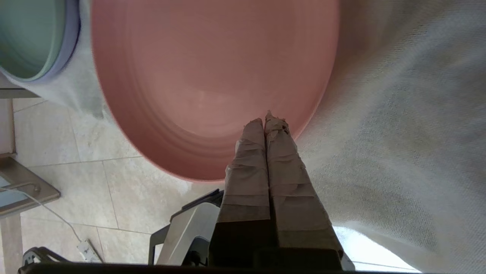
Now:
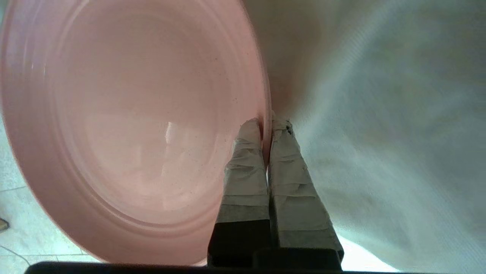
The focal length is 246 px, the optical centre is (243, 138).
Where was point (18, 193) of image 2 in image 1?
[70, 167]
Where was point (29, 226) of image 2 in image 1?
[76, 198]
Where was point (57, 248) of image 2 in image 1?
[97, 220]
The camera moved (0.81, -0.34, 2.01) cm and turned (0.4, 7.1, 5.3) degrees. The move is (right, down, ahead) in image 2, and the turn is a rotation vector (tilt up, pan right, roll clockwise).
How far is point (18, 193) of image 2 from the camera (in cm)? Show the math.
In image 1: (70, 167)
Lens distortion: small
With the camera's turn undone = (70, 167) rotated by (-0.4, -7.1, -5.3) degrees = (24, 191)
Parallax in x = 24 - 18 = 6 px, too small to triangulate
Depth ≈ 112.2 cm
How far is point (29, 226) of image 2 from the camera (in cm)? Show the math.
In image 1: (76, 198)
Lens distortion: small
With the camera's turn undone = (76, 198) rotated by (-0.4, -7.1, -5.3) degrees = (34, 224)
Parallax in x = 34 - 29 = 5 px, too small to triangulate
Depth ≈ 114.7 cm
